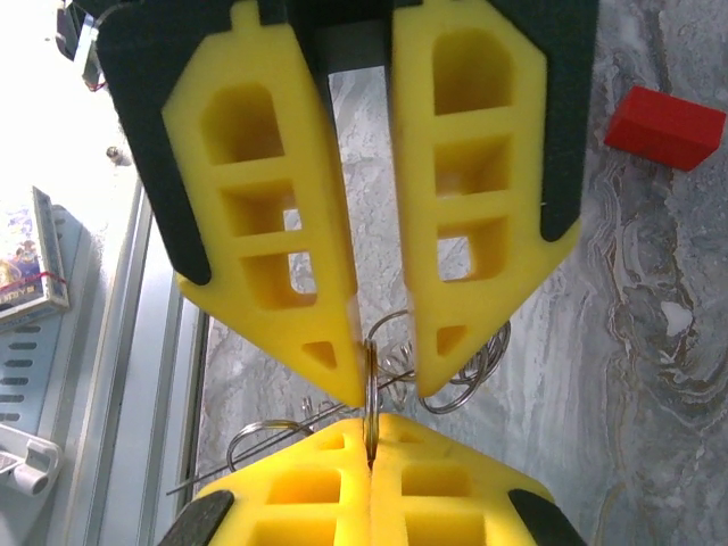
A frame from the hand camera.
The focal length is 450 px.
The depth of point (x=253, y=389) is 26.8 cm.
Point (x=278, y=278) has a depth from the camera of 8.1 cm.
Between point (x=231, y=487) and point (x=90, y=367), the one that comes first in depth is point (x=231, y=487).
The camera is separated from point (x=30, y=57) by 35.9 cm.
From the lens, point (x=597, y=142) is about 31.3 cm away.
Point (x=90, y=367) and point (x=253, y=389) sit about 10.5 cm from each other.
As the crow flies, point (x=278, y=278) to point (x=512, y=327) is 22.3 cm.
